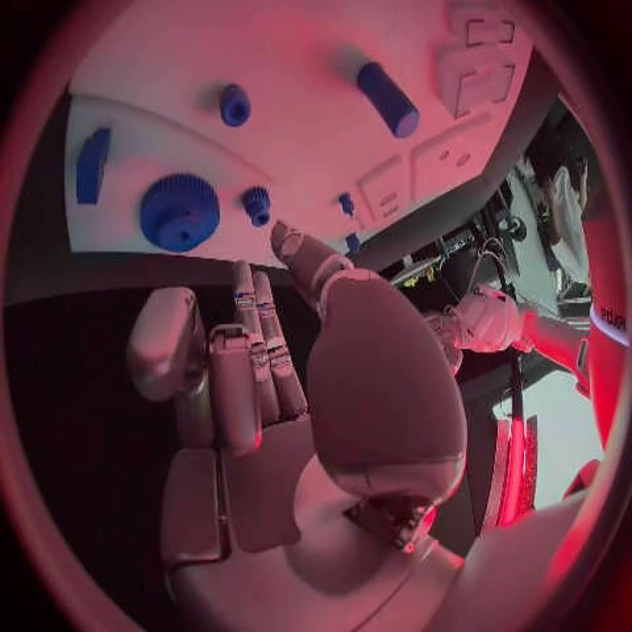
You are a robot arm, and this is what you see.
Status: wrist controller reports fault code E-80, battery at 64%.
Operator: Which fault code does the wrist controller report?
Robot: The wrist controller reports fault code E-80.
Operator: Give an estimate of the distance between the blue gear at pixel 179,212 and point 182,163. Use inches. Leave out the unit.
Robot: 1
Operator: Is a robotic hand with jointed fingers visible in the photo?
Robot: Yes, it is.
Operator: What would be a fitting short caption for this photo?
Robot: Robot hand beside a panel of blue parts
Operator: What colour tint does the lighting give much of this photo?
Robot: The lighting gives much of the photo a pinkish-red tint.
